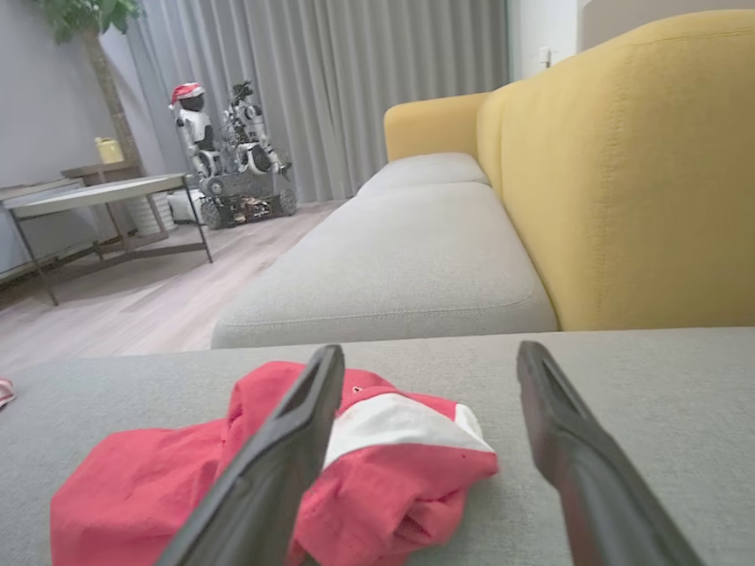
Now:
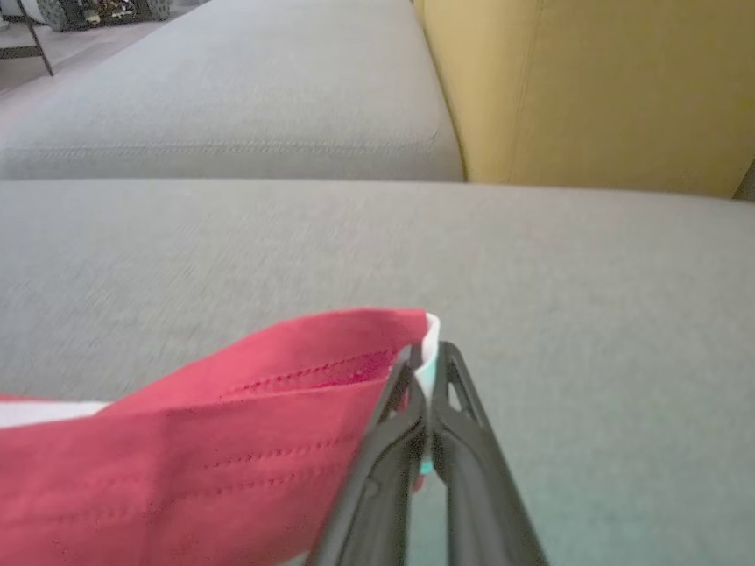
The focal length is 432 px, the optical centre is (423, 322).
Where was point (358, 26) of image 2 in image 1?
[458, 217]
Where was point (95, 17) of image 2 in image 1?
[242, 217]
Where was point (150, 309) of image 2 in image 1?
hidden
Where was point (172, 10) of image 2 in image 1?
[298, 207]
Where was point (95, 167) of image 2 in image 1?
[287, 335]
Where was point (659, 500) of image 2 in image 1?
[745, 540]
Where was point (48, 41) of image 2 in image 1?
[208, 237]
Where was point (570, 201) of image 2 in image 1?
[652, 340]
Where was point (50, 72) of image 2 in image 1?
[210, 260]
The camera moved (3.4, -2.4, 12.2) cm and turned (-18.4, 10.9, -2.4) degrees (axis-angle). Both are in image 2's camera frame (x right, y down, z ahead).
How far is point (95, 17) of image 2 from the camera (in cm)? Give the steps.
In image 1: (242, 217)
Lens distortion: too large to triangulate
Depth by eye ≈ 241.2 cm
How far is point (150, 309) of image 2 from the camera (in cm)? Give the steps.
In image 1: hidden, so can't triangulate
Depth by eye ≈ 20.8 cm
